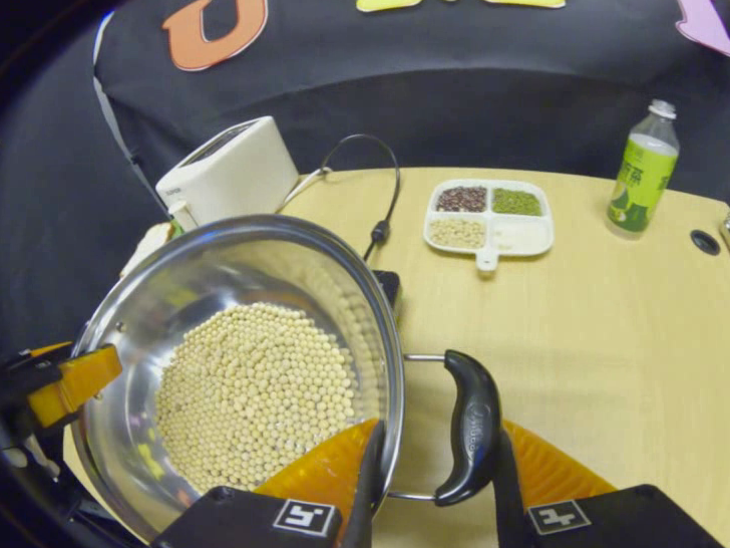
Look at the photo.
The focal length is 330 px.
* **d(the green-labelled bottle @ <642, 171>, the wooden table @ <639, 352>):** 23.2 centimetres
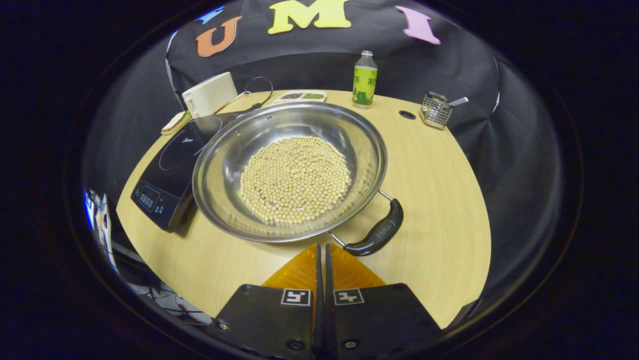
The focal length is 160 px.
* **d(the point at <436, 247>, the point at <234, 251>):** 29.4 centimetres
